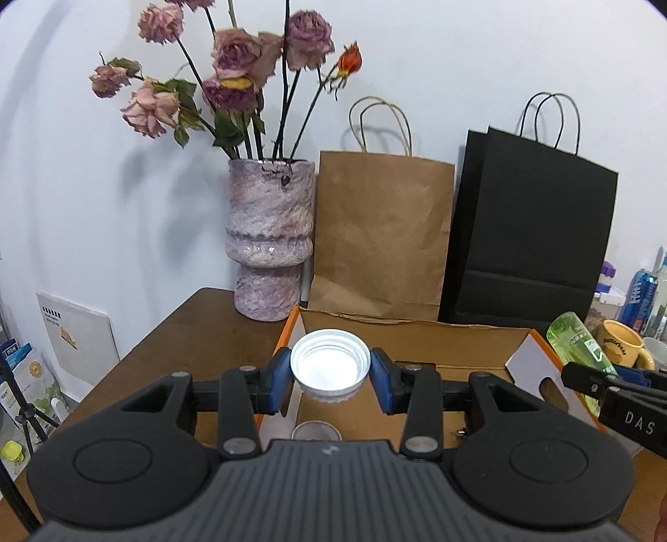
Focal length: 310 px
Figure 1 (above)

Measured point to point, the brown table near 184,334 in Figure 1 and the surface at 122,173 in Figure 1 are 40.5 centimetres apart.
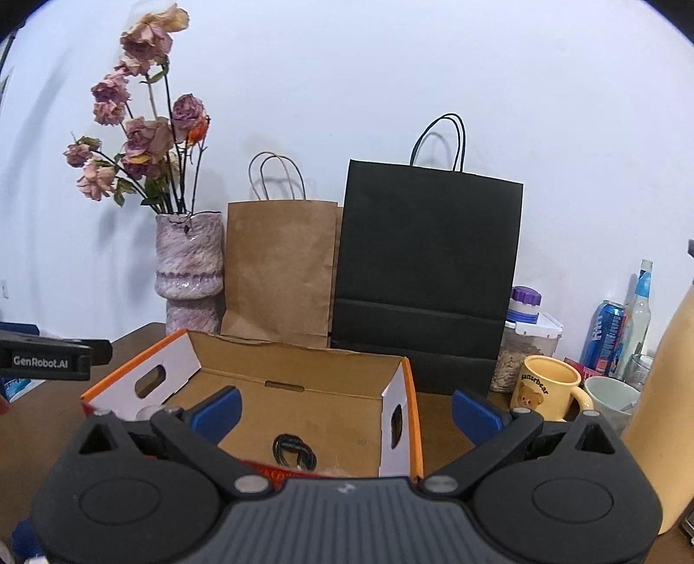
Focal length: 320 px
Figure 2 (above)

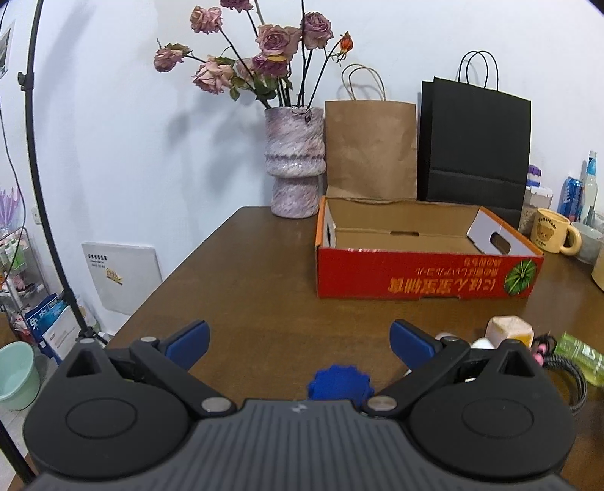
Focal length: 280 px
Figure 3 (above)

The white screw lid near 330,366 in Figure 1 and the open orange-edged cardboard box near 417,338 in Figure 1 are 26.8 centimetres apart.
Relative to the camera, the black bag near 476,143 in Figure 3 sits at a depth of 48.5 centimetres.
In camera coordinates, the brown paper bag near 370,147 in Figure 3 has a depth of 57.5 centimetres.
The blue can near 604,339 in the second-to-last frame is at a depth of 46.9 centimetres.
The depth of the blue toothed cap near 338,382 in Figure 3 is 20.7 centimetres.
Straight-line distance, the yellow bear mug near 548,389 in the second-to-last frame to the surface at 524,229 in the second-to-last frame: 28.6 centimetres.
